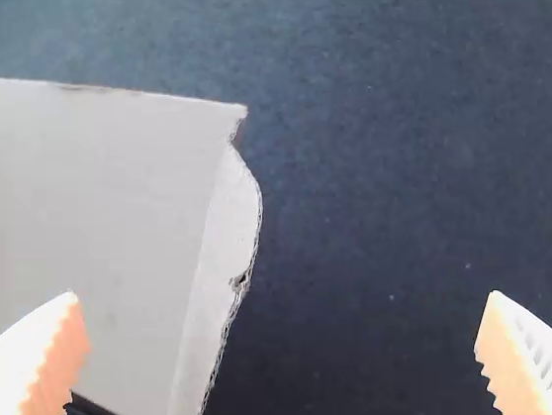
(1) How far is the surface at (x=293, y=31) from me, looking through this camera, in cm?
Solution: The surface at (x=293, y=31) sits about 37.9 cm away.
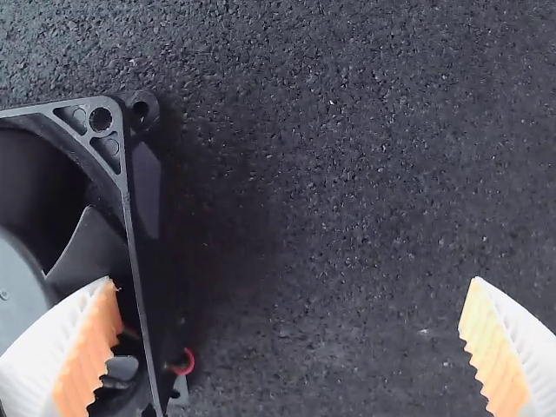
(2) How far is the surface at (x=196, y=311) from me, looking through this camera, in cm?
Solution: The surface at (x=196, y=311) sits about 12.9 cm away.
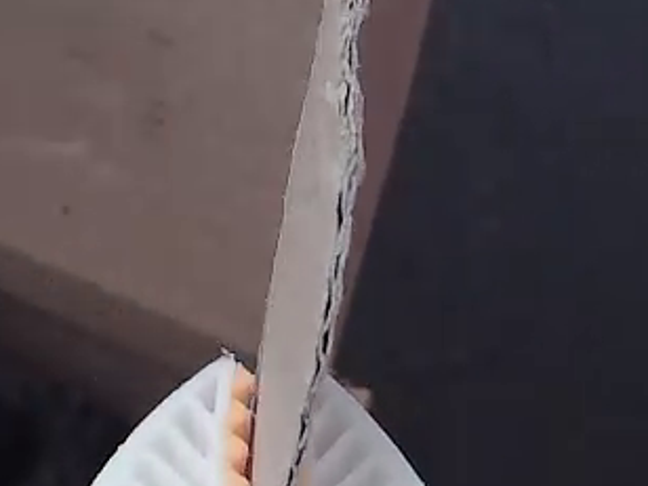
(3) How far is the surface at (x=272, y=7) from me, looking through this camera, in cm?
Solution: The surface at (x=272, y=7) sits about 19.2 cm away.
